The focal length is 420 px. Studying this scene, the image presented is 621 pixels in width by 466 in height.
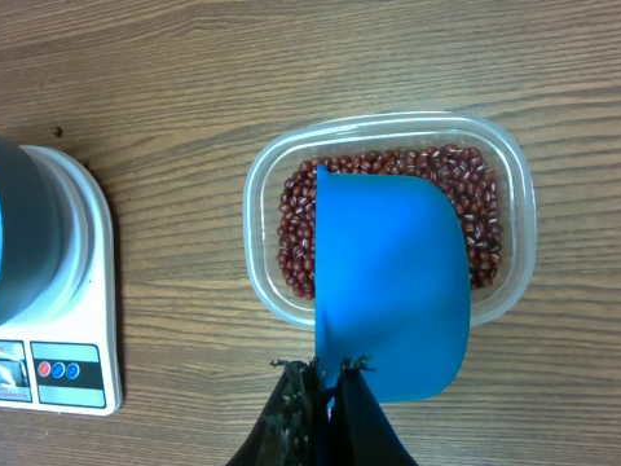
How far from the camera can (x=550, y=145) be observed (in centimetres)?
26.7

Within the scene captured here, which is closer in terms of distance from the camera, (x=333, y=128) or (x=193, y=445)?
(x=333, y=128)

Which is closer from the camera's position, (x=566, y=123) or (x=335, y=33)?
(x=566, y=123)

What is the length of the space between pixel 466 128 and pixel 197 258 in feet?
0.736

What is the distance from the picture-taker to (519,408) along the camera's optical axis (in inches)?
10.83

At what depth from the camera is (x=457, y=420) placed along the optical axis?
287mm

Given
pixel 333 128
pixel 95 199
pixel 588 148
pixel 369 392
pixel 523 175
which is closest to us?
pixel 369 392

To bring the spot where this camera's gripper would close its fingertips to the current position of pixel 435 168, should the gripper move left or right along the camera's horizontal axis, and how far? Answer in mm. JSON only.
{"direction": "right", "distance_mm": 69}

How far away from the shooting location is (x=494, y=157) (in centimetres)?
22.2

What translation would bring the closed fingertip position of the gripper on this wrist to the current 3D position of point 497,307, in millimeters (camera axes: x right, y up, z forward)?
(92, -4, 117)

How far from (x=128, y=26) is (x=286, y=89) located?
15.2 centimetres

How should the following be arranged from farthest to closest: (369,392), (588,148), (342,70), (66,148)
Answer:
(66,148)
(342,70)
(588,148)
(369,392)

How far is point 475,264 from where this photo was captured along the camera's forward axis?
237 mm

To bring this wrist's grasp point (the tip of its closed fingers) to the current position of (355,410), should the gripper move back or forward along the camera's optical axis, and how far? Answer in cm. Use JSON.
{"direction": "back", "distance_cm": 2.7}

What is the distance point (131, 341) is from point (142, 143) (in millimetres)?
165

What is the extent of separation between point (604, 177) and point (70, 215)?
0.376 m

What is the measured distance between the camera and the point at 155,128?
13.72 inches

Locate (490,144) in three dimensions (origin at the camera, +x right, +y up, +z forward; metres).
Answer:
(0.096, 0.047, 0.217)

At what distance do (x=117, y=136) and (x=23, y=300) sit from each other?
0.476 ft

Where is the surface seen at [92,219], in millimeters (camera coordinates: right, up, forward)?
(-170, 11, 337)

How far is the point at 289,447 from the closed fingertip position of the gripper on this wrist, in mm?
37

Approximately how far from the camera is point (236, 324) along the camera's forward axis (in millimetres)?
332

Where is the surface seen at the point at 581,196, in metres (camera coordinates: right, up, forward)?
(0.177, 0.024, 0.263)

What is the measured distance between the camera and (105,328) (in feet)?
1.117

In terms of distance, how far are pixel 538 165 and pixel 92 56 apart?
14.39 inches

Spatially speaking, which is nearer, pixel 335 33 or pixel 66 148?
pixel 335 33

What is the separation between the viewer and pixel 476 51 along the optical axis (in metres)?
0.279
